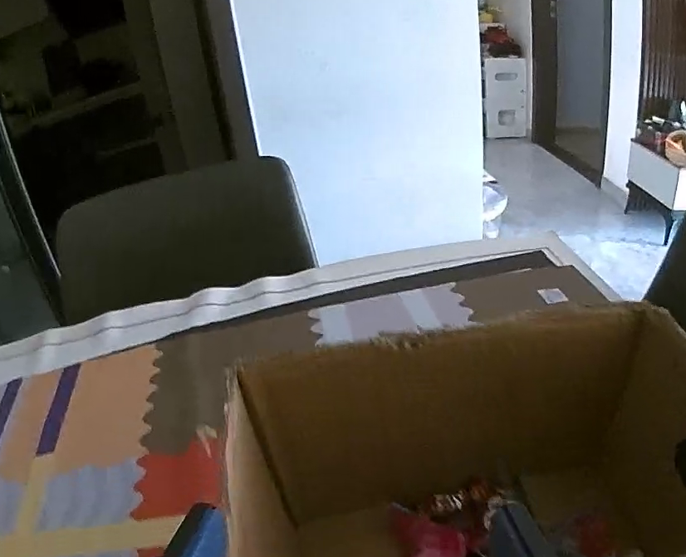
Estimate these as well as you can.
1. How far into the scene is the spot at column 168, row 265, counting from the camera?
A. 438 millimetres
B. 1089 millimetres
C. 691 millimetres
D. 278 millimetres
C.
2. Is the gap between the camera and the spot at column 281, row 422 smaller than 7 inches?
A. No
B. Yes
A.
